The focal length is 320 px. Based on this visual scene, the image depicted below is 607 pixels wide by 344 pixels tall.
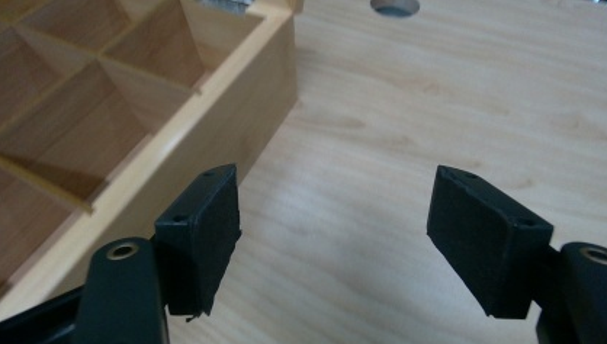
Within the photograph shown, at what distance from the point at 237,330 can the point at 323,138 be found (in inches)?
5.25

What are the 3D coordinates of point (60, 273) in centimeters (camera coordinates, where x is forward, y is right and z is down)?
(10.7, -8.3, 3.5)

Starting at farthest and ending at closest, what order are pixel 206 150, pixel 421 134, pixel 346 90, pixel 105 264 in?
1. pixel 346 90
2. pixel 421 134
3. pixel 206 150
4. pixel 105 264

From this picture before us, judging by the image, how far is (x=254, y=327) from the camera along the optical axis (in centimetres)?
16.4

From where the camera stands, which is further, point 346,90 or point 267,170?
point 346,90

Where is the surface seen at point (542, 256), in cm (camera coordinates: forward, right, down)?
(6.8, 5.2, 1.8)

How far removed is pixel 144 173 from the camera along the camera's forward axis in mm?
127

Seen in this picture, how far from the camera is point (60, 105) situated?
16.2 cm

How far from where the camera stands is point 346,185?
0.680 ft

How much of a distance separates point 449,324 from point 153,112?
20.4 cm

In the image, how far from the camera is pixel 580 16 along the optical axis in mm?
297

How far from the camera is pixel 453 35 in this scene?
0.940 feet

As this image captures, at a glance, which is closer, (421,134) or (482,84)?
(421,134)

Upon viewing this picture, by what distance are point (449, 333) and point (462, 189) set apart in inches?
4.48

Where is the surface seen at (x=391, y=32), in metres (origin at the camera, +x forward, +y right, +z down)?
(0.291, 0.081, -0.129)

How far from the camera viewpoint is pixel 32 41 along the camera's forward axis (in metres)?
0.188

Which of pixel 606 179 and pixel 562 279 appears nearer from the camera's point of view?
pixel 562 279

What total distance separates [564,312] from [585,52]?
31.0cm

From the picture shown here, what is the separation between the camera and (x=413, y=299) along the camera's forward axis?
17.0 cm

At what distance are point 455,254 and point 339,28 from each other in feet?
0.856

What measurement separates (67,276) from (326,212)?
0.431 ft

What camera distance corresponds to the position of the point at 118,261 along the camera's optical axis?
6.2 cm

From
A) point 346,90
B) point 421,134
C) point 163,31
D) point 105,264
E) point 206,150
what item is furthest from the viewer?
point 346,90
